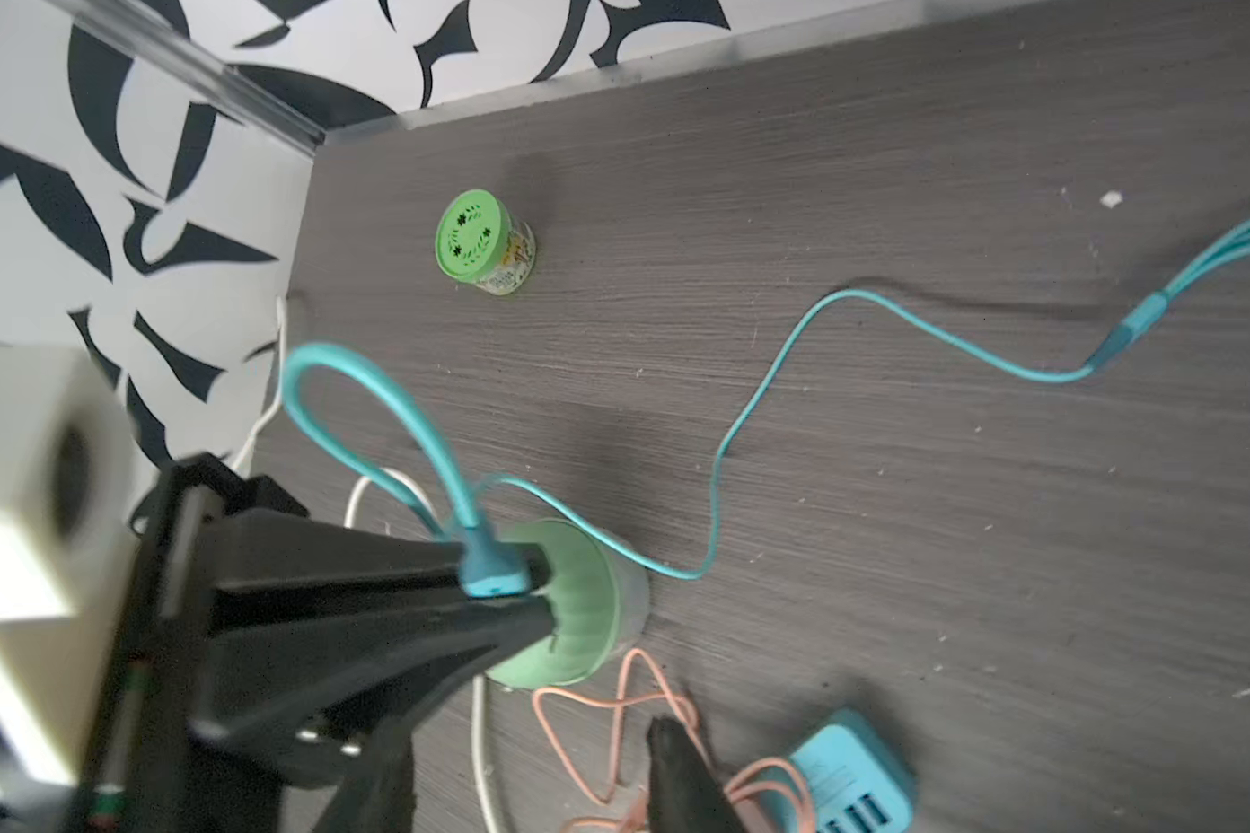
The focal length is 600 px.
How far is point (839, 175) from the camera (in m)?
0.378
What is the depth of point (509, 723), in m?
0.441
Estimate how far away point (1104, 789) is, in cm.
26.8
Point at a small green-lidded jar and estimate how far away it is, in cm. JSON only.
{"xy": [483, 243], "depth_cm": 46.3}
